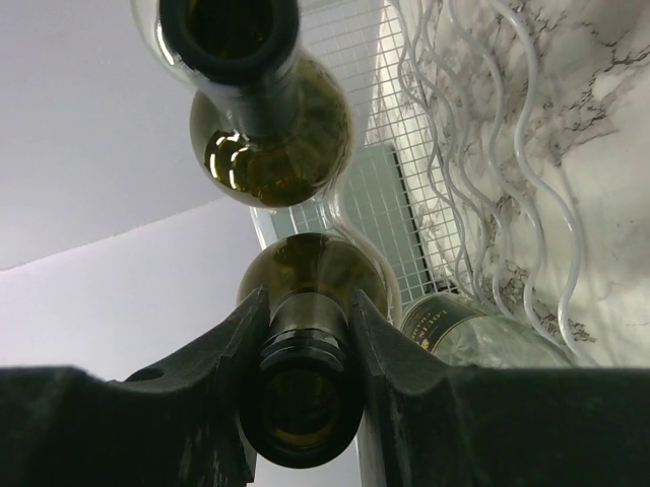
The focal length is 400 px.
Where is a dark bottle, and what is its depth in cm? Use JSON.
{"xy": [271, 122], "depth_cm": 12.4}
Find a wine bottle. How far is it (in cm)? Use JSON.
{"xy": [301, 400], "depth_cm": 9.3}
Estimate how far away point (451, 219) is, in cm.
39.9
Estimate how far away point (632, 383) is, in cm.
3.4
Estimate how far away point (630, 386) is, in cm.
3.4
